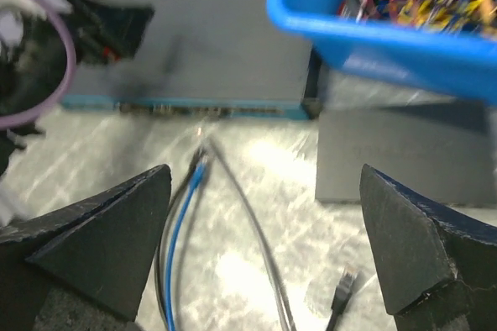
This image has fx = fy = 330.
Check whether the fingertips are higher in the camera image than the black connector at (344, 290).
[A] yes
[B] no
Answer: A
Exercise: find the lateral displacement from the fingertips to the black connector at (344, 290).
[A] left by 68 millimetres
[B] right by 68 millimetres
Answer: B
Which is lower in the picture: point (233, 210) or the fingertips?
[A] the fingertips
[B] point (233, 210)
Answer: B
